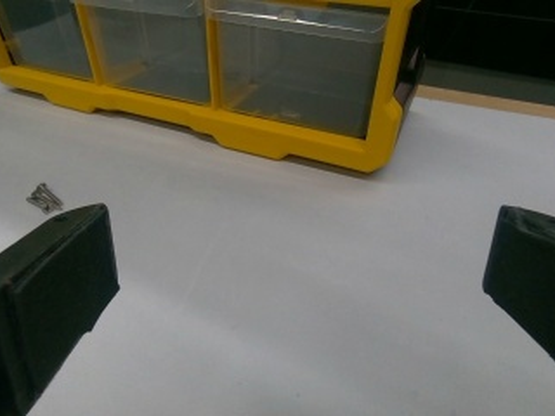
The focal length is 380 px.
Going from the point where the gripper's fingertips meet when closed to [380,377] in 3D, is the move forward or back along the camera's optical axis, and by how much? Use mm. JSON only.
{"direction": "forward", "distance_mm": 42}

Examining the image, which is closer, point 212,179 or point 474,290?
point 474,290

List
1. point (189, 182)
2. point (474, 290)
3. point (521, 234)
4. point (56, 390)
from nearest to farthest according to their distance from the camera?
point (521, 234) → point (56, 390) → point (474, 290) → point (189, 182)

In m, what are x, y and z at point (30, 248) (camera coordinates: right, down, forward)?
(-0.044, 0.007, 0.066)

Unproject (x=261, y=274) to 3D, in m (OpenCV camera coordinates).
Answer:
(-0.009, 0.035, 0.197)

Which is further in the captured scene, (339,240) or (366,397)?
(339,240)

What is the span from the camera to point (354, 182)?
26.0 centimetres

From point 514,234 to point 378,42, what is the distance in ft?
0.53

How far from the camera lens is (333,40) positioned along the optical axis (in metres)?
0.22

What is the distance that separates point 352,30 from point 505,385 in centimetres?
18.7

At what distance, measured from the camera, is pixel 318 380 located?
0.502 ft

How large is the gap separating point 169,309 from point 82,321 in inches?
4.23

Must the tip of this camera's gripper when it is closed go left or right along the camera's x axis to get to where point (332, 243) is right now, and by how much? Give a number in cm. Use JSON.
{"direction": "right", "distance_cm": 2.5}

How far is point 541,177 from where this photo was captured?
26.8cm

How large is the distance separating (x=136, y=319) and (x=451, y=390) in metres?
0.14

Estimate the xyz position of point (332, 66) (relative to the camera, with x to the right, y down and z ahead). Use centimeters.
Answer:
(3.4, -8.8, 23.5)

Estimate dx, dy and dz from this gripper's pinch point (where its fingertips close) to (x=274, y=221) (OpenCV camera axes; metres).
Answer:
(-0.008, -0.001, 0.117)

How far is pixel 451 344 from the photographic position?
6.59 inches

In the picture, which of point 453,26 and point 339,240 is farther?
point 453,26

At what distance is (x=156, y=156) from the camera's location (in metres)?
0.28

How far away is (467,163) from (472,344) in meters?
0.16

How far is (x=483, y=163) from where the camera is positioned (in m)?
0.28

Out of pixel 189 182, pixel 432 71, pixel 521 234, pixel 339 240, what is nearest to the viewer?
pixel 521 234

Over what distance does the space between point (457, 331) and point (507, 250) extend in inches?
4.11

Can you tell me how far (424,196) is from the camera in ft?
0.82

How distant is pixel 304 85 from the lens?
25.1cm

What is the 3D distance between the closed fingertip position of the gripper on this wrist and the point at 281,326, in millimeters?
75
